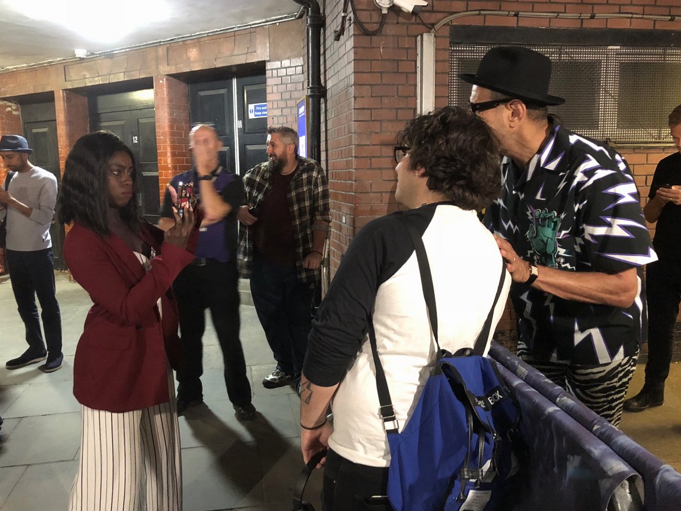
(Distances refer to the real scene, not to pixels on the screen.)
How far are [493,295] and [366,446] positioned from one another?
0.53 meters

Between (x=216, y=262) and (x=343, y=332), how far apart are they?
2.24m

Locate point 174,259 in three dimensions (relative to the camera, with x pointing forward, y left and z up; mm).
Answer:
(1842, 618, -15)

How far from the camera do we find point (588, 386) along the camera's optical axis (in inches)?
73.7

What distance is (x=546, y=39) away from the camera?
3763 millimetres

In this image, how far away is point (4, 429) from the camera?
3397 mm

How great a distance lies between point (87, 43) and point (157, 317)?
6.15m

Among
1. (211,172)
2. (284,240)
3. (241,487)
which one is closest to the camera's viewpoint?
(241,487)

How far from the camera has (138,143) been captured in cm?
760

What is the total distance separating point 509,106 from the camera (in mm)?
1814

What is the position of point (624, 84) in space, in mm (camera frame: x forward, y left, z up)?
(3968, -2276, 1368)

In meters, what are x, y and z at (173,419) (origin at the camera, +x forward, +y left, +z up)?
(2.12, 0.72, -0.70)

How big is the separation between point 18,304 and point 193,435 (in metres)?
2.35

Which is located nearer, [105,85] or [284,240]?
[284,240]

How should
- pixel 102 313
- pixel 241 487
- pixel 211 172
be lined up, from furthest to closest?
pixel 211 172 > pixel 241 487 > pixel 102 313

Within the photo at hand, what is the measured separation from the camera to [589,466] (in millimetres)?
1107

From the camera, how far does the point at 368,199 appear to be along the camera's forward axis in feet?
12.4

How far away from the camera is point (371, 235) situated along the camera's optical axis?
4.11ft

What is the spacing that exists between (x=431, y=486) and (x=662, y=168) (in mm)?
3211

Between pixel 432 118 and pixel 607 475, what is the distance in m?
0.94

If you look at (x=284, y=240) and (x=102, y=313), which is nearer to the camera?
(x=102, y=313)

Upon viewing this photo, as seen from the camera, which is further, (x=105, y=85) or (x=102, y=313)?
(x=105, y=85)

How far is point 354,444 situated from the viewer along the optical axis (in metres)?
1.34
